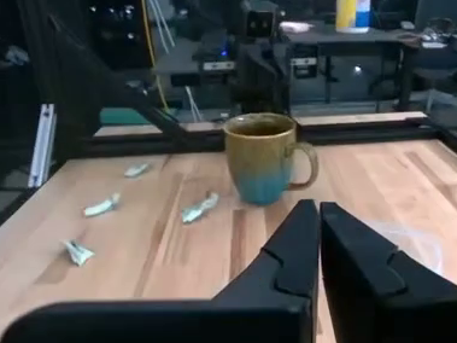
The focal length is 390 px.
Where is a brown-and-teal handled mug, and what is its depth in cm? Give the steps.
Pixel: (258, 184)
Edge pixels: (250, 114), (284, 190)
Apparent span = sqrt((284 - 250)**2 + (190 - 114)**2) = 83 px
Actual span ~ 12.4 cm
Depth = focal length * actual span / apparent span = 390 * 12.4 / 83 = 58.3 cm
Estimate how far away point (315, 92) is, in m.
3.615
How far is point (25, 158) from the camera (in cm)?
68.5
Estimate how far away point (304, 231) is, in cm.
8.3
